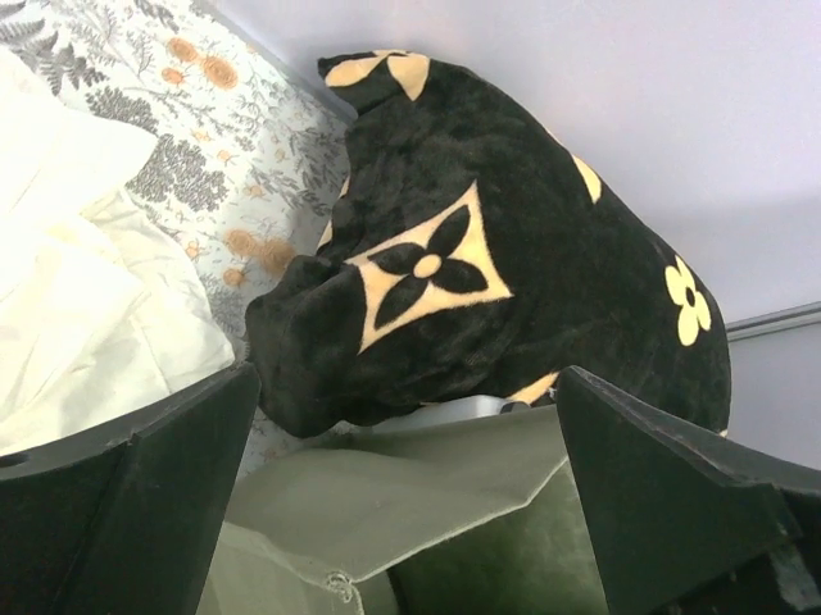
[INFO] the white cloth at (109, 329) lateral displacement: 21.8 cm to the left
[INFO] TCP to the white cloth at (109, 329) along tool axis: 14.4 cm
